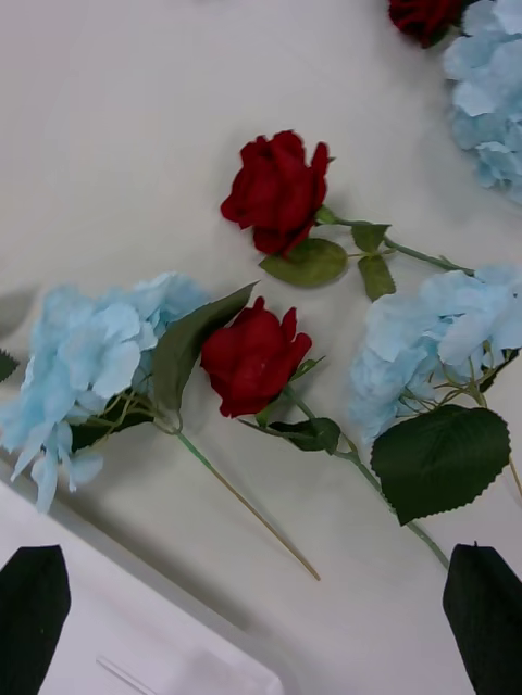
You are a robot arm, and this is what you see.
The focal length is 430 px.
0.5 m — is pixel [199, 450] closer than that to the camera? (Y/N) Y.
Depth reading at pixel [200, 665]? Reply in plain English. Approximately 0.310 m.
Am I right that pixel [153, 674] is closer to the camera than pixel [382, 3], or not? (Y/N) Y.
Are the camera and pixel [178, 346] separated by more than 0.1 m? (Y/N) Y.
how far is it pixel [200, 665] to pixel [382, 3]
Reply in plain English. Roughly 0.604 m.
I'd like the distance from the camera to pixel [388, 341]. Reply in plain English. That's 0.314 m.
